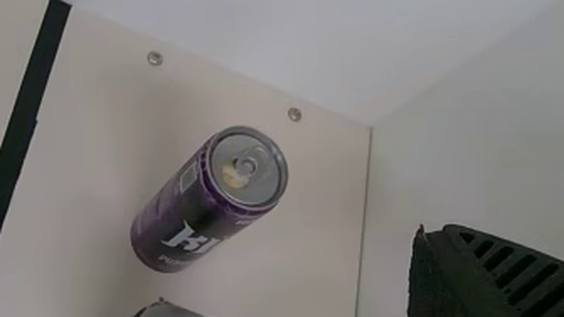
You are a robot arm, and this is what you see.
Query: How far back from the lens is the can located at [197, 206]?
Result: 0.402 m
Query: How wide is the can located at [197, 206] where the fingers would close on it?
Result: 0.053 m
